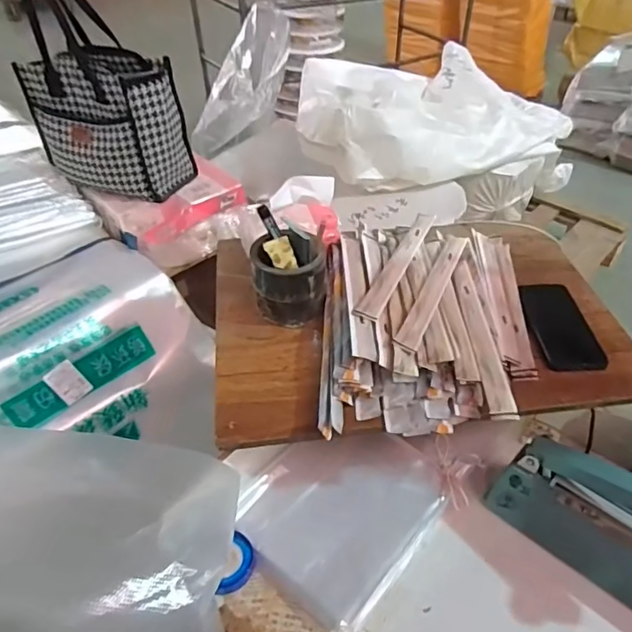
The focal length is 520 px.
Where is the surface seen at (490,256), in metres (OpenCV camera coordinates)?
(0.269, -0.089, 0.788)

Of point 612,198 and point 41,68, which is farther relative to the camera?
point 612,198

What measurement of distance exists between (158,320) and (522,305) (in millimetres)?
681

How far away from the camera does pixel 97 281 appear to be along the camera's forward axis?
1044 millimetres

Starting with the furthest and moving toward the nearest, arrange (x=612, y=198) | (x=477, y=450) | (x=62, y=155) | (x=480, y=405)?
(x=612, y=198), (x=62, y=155), (x=477, y=450), (x=480, y=405)

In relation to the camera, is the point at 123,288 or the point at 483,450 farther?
the point at 123,288

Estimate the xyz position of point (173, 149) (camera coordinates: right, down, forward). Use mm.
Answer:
(-295, -345, 1148)

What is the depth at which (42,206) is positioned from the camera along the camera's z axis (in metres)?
1.139

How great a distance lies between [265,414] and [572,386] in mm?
374

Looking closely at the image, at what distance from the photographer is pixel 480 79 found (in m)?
1.767

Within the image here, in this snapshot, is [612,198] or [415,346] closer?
[415,346]

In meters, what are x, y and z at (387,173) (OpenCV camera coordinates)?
(0.210, -0.401, 1.522)

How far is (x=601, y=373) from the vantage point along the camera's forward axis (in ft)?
2.059

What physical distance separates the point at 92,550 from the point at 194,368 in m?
0.445

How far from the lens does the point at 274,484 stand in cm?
65.5

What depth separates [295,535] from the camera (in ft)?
2.018

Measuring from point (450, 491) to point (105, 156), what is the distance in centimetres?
94.6

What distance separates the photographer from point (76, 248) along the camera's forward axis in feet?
3.645

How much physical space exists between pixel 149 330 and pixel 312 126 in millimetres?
846

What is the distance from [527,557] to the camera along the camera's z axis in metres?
0.593

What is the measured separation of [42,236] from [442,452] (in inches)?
35.78

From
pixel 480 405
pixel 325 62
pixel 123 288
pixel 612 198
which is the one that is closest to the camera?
pixel 480 405

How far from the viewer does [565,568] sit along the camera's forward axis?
0.585 meters
